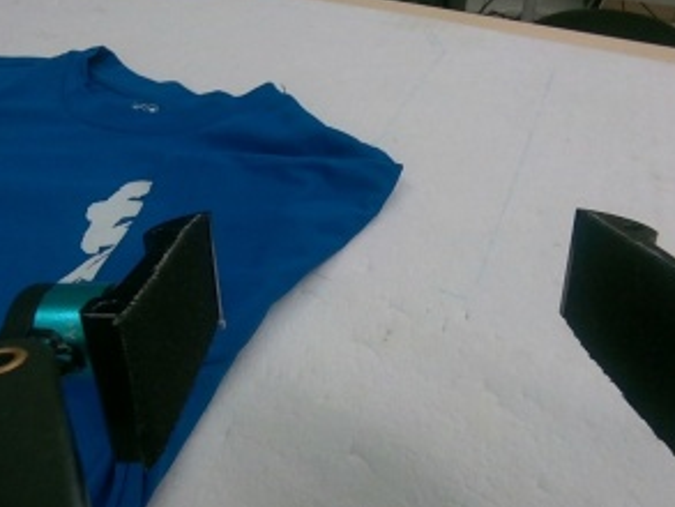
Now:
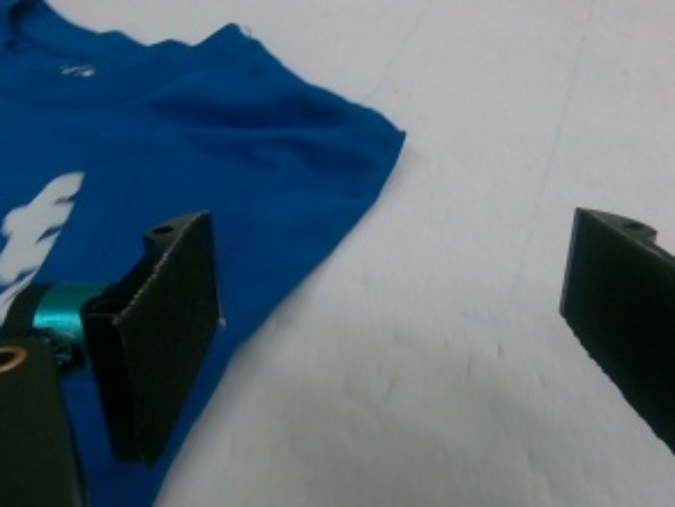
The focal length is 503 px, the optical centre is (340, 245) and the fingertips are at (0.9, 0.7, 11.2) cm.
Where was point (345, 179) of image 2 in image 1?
[354, 195]
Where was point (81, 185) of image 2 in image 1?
[150, 188]
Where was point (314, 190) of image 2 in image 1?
[331, 201]
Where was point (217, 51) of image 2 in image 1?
[257, 101]
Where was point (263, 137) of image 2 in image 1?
[291, 162]
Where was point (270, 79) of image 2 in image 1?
[299, 122]
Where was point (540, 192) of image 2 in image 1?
[500, 215]
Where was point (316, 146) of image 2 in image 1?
[332, 171]
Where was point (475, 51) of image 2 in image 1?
[456, 117]
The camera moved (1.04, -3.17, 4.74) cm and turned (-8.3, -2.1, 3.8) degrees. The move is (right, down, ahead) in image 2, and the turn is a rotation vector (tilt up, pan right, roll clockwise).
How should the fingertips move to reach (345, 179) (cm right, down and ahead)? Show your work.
Same point in image 1: (354, 195)
Lens distortion: small
Corrected for the turn = (354, 195) rotated by (8.3, 2.1, -3.8) degrees = (367, 118)
Disparity in y = 118 − 179 = -61 px
Pixels from centre = 118 − 245 = -127 px
Depth = (focal length × move down − pixels from centre × move ahead) / disparity = (503 × (-3.17) − (-127) × 4.74) / (-61) = (-1594.51 − (-601.98)) / (-61) = -992.53 / (-61) = 16.3 cm
Right of the camera = (x − centre x) × depth / focal length = (345 − 340) × 16.3 / 503 = 0.2 cm
Down from the camera = (y − centre y) × depth / focal length = (179 − 245) × 16.3 / 503 = -2.1 cm
Offset = (right, down, depth) − fingertips = (0.2, -2.1, 16.3) − (0.9, 0.7, 11.2) = (-0.7, -2.8, 5.1) cm
Would closing now pinch that exact spot? no
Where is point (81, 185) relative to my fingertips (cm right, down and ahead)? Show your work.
Same point in image 1: (150, 188)
Lens distortion: small
Corrected for the turn = (150, 188) rotated by (8.3, 2.1, -3.8) degrees = (160, 126)
Disparity in x = 160 − 81 = 79 px
Pixels from centre = 160 − 340 = -180 px
Depth = (focal length × move right − pixels from centre × move ahead) / disparity = (503 × 1.04 − (-180) × 4.74) / 79 = (523.12 − (-853.2)) / 79 = 1376.32 / 79 = 17.4 cm
Right of the camera = (x − centre x) × depth / focal length = (81 − 340) × 17.4 / 503 = -9.0 cm
Down from the camera = (y − centre y) × depth / focal length = (185 − 245) × 17.4 / 503 = -2.1 cm
Offset = (right, down, depth) − fingertips = (-9.0, -2.1, 17.4) − (0.9, 0.7, 11.2) = (-9.9, -2.8, 6.2) cm
Would closing now pinch that exact spot? no
